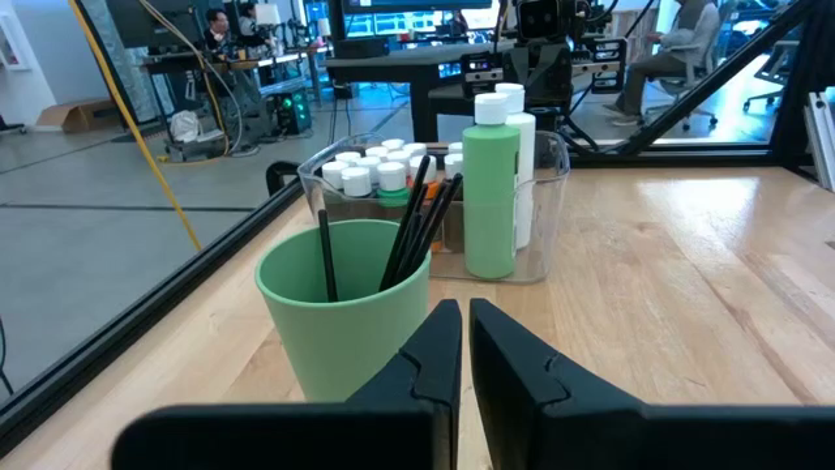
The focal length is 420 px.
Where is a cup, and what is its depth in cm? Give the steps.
Position in the image: (343, 337)
Endpoints: (279, 334), (428, 271)
Size in pixels = √((428 − 279)² + (334 − 271)²) = 162 px
Real size ≈ 7.5 cm
Depth = focal length × real size / size in pixels = 420 × 7.5 / 162 = 19.4 cm
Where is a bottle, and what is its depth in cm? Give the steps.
Position in the image: (491, 137)
Endpoints: (491, 93), (491, 278)
Size in pixels = 278 − 93 = 185 px
Real size ≈ 16.4 cm
Depth = focal length × real size / size in pixels = 420 × 16.4 / 185 = 37.2 cm
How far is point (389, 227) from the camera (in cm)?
24.2
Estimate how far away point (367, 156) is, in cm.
45.5
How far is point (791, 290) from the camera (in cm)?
36.0
